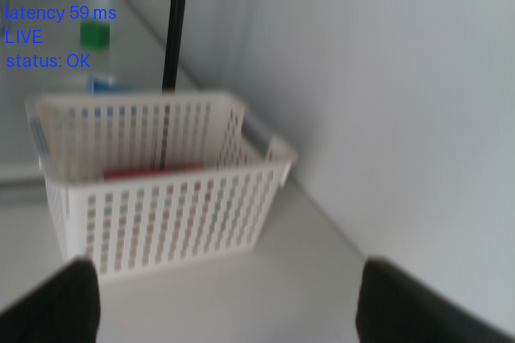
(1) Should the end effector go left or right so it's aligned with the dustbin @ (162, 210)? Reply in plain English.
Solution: Left, I think.
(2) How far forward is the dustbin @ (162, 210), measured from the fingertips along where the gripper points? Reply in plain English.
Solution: 0.298 m along the approach axis.
